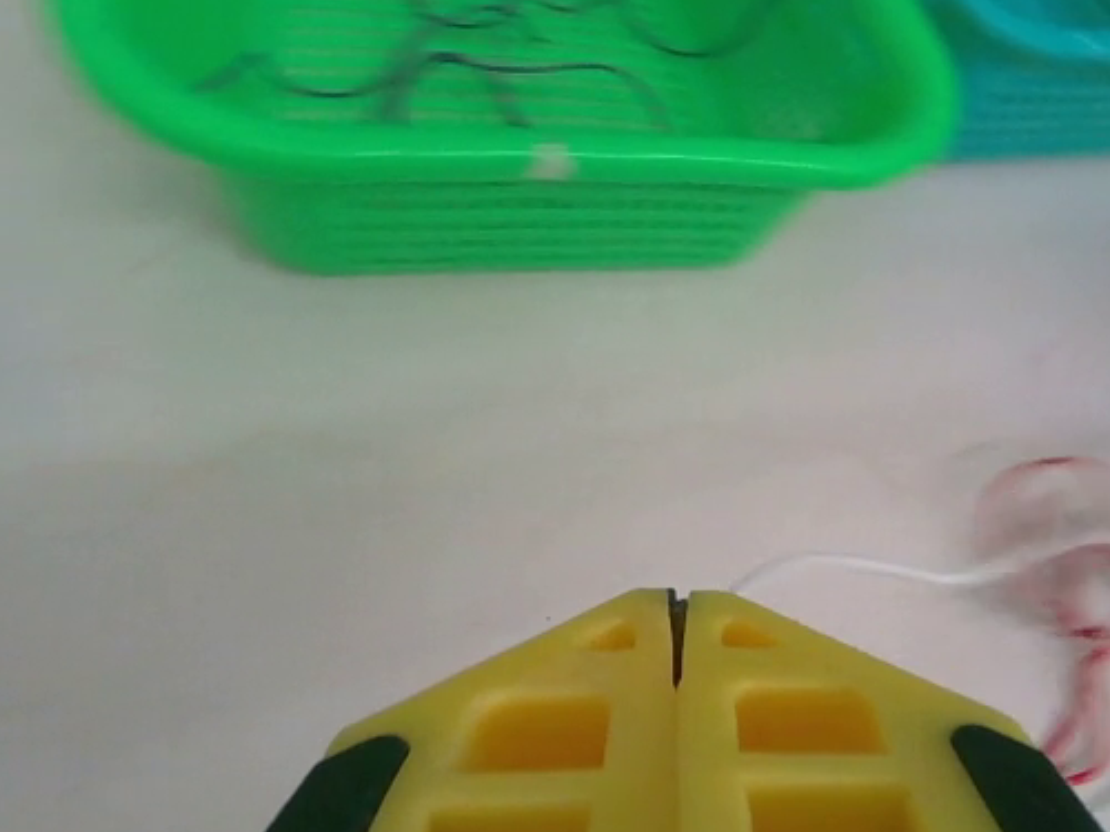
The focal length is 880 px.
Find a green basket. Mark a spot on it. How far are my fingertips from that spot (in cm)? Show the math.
Where the fingertips would meet: at (681, 638), depth ≈ 9.4 cm
Green basket: at (467, 25), depth ≈ 37.4 cm
Ahead = object depth - fingertip depth = 37.4 - 9.4 = 28.0 cm
Right of the fingertips ≈ -8.7 cm
Down from the fingertips ≈ -15.9 cm
Distance = √(ahead² + right² + down²) = √(28.0² + (-8.7)² + (-15.9)²) = 33.4 cm
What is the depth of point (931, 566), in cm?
29.8
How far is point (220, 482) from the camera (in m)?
0.244
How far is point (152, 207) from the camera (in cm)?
28.6
